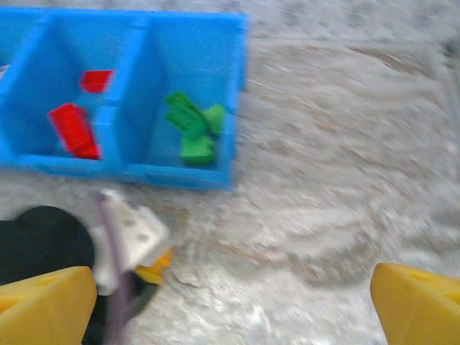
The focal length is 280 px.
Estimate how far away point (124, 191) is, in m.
0.409
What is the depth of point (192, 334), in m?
0.326
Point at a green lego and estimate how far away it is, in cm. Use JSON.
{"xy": [197, 151], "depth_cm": 39.1}
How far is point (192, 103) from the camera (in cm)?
43.6
